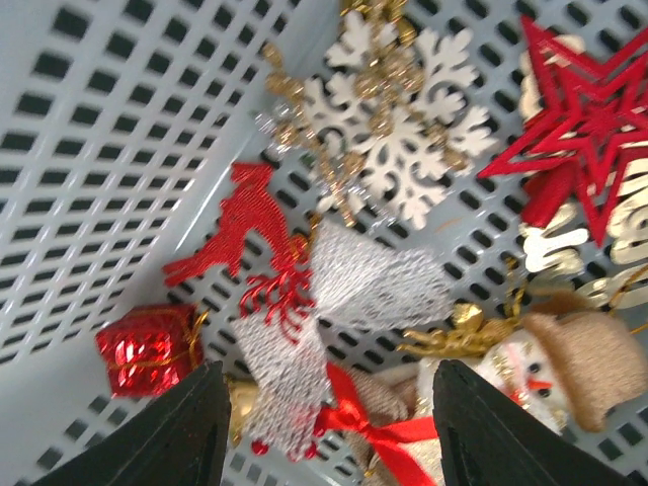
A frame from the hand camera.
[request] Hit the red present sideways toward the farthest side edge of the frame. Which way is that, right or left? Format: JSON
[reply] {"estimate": "right"}
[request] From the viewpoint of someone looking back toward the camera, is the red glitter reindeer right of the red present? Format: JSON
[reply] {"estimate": "no"}
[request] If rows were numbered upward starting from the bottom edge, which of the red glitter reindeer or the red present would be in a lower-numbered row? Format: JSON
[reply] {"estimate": "the red present"}
